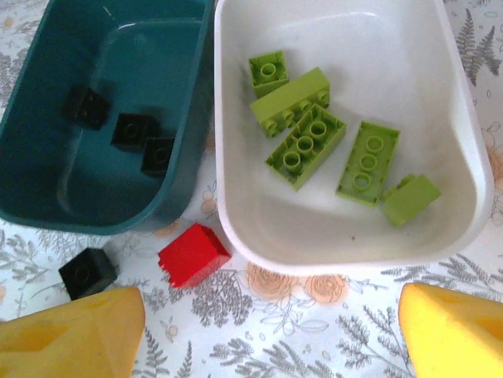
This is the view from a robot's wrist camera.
quick one: does the teal container at (33, 169) have to move left or right to line up with the gripper?
Answer:
right
If the white container at (465, 130) had to go to where the teal container at (33, 169) is, what would the move be in the camera's left/right, up/down and forward/back directions? Use millimeters.
Answer:
left by 330mm, down by 22mm, forward by 87mm
